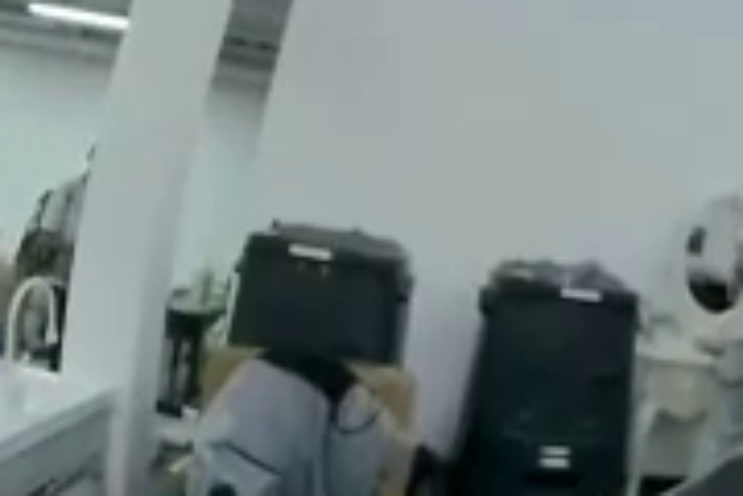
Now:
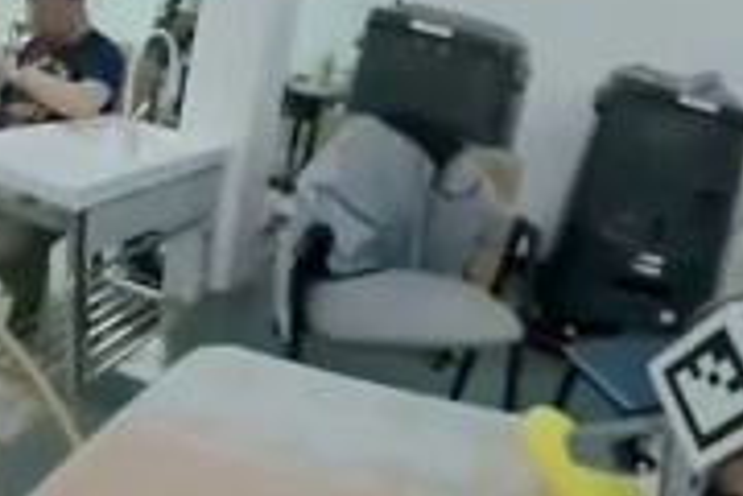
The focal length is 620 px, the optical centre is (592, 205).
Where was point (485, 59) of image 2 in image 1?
[367, 276]
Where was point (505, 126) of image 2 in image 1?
[394, 340]
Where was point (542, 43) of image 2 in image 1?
[420, 249]
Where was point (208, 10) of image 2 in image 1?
[86, 231]
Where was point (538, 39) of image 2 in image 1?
[416, 246]
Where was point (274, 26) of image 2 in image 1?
[154, 251]
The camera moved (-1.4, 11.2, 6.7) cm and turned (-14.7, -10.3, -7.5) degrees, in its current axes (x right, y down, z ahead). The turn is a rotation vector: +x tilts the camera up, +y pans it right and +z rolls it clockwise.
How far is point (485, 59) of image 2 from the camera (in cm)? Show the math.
Same point in image 1: (367, 276)
Lens distortion: too large to triangulate
Estimated depth ≈ 192.7 cm
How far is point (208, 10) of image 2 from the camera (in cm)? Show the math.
Same point in image 1: (86, 231)
Lens distortion: too large to triangulate
Estimated depth ≈ 165.8 cm
